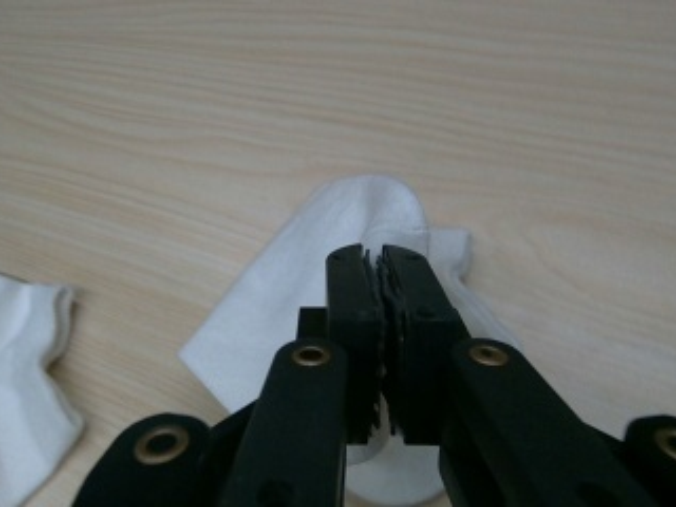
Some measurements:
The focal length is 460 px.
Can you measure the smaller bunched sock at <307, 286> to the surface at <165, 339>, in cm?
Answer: 6.4 centimetres
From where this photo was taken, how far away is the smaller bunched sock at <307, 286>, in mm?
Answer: 142 millimetres
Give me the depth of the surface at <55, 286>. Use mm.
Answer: 181 millimetres
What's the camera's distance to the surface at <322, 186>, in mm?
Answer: 196 millimetres
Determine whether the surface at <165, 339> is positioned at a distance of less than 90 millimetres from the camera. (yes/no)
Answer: no
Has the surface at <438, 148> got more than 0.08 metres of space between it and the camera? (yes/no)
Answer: yes
